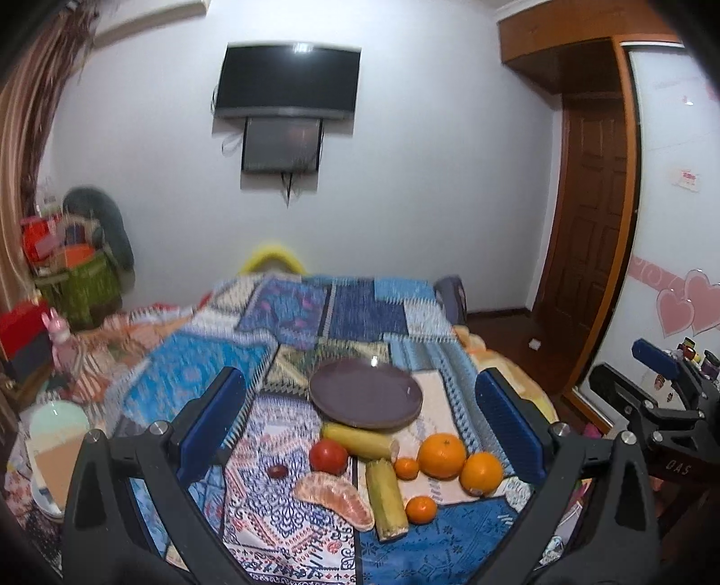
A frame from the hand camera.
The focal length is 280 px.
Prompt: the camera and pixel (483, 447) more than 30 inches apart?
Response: No.

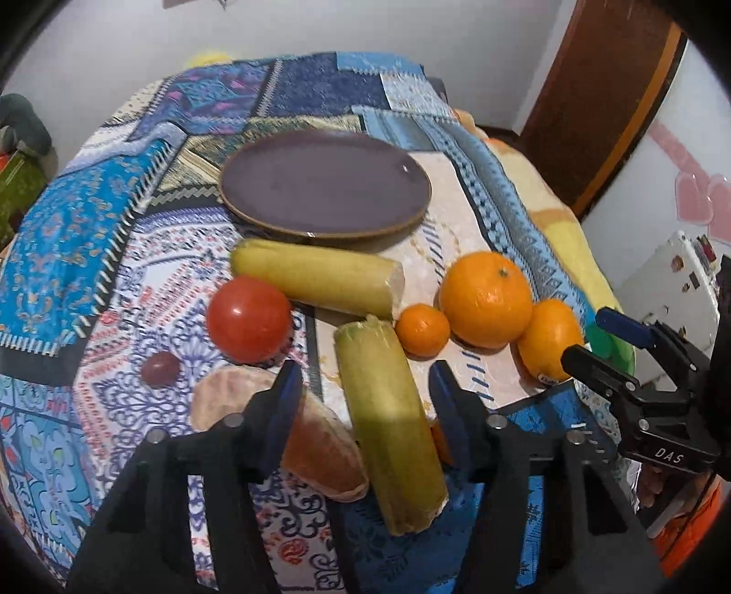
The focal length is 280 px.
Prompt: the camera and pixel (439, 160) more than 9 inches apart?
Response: Yes.

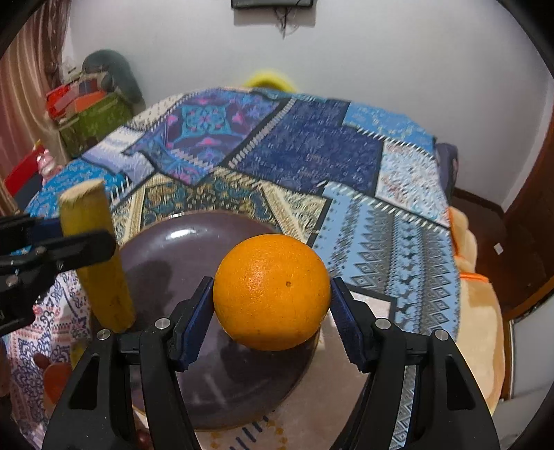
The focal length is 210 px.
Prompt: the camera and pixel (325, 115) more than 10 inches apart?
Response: Yes.

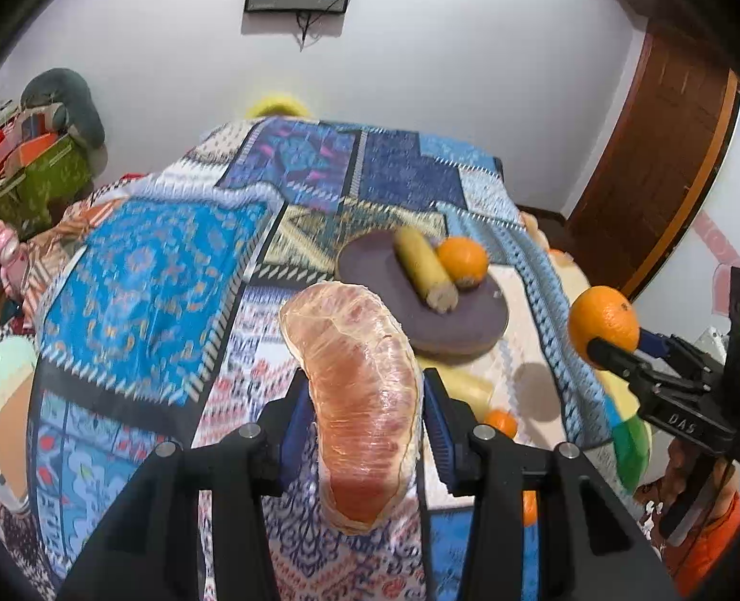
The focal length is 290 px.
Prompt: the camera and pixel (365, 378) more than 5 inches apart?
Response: No.

